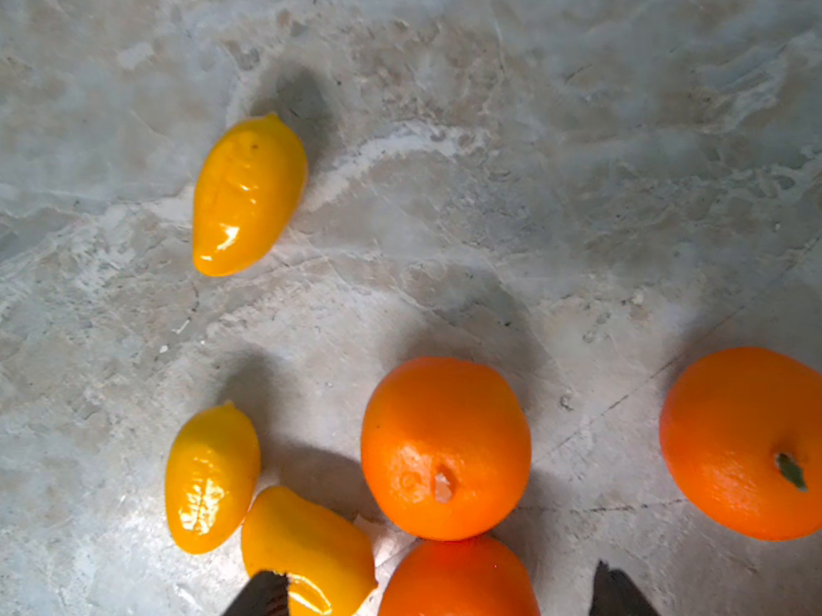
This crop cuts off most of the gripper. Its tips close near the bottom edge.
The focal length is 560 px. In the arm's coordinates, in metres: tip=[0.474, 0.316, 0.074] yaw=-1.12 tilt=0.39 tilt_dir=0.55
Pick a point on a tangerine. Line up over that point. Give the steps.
Tangerine: pixel (758, 426)
Spot straight below the gripper: (436, 505)
Offset right in the image ≈ 0.074 m
Offset up in the image ≈ 0.019 m
Image right, in the arm's axes = (cos(yaw), sin(yaw)) = (cos(-1.12), sin(-1.12)) = (0.436, -0.900)
Image up, in the arm's axes = (-sin(yaw), cos(yaw)) = (0.900, 0.436)
Move = offset right * image right + offset up * image up = 0.074 * (0.436, -0.900) + 0.019 * (0.900, 0.436) = (0.049, -0.058) m
Goal = tip + move = (0.474, 0.316) + (0.049, -0.058) = (0.523, 0.258) m
Length of the move = sqrt(0.049^2 + (-0.058)^2) = 0.076 m
Lined up before the move (within 0.02 m)? 0.076 >= 0.02, so no
